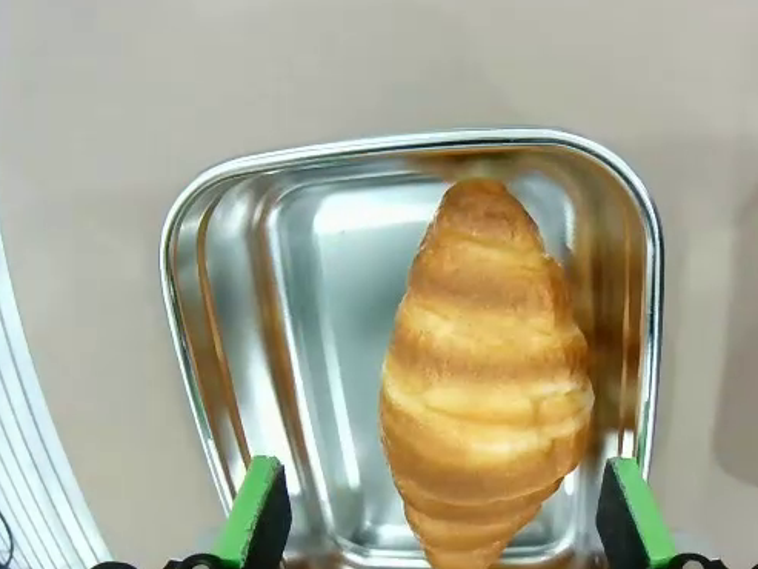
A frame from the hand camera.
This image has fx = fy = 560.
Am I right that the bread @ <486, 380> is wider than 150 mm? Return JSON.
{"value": false}

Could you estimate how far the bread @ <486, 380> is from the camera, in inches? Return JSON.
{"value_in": 5.9}

